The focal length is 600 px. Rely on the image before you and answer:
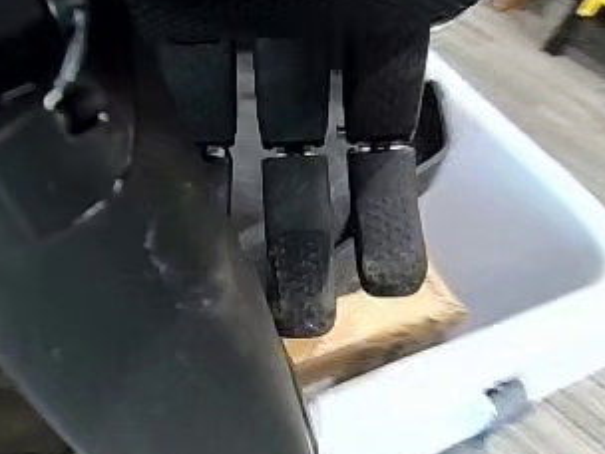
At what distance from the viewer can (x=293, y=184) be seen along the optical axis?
0.14 m

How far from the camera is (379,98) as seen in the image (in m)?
0.13

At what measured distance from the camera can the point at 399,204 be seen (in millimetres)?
136

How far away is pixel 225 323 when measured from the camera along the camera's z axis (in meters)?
0.07

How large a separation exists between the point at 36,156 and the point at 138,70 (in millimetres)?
14

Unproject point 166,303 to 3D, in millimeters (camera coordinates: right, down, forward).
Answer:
(-15, 8, 65)

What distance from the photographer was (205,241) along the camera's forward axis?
0.221ft

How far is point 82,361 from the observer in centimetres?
6.4

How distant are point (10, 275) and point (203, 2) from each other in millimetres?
37

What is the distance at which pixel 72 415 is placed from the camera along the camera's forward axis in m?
0.07

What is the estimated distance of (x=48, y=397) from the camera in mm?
66

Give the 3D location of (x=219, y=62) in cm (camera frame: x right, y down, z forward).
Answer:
(-1.7, -3.3, 12.1)

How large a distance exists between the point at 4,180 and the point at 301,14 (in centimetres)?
3.9

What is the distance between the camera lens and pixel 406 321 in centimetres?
23.2

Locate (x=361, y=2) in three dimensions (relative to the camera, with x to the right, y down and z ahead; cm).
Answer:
(0.6, -2.5, 7.0)

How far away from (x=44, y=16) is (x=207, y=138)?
78 mm
